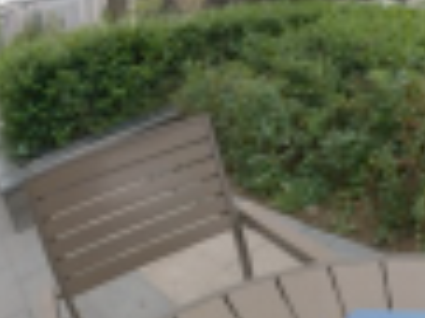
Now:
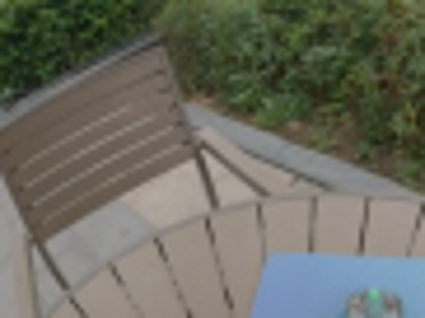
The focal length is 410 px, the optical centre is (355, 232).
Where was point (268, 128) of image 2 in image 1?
[287, 212]
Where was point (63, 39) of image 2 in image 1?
[81, 104]
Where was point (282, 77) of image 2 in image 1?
[300, 161]
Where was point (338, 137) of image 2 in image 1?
[357, 222]
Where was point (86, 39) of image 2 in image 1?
[103, 108]
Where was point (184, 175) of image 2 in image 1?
[205, 252]
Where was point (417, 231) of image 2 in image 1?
out of view
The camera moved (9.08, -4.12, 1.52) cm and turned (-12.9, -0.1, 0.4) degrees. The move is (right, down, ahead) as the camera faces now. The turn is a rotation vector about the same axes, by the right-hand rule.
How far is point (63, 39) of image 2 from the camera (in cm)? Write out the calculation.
Same point in image 1: (81, 104)
Lens distortion: too large to triangulate
Estimated depth ≈ 218.1 cm
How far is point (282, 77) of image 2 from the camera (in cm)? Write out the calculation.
Same point in image 1: (300, 161)
Lens distortion: too large to triangulate
Estimated depth ≈ 211.9 cm
